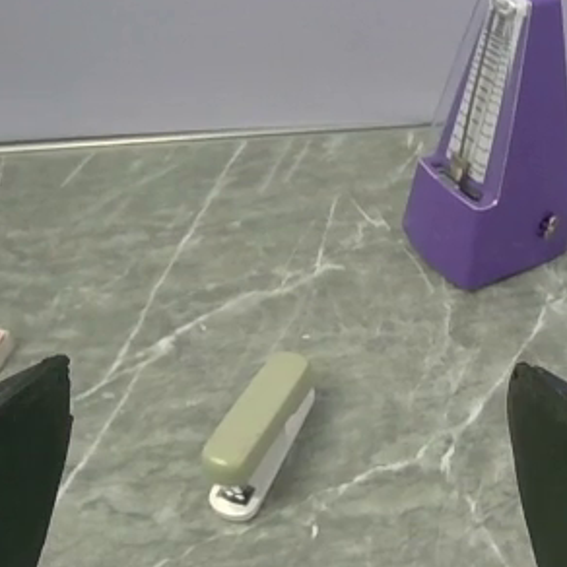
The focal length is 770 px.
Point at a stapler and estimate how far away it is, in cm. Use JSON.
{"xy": [249, 445], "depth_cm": 42.0}
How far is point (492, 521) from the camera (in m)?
0.430
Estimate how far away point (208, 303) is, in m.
0.580
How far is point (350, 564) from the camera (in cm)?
41.7
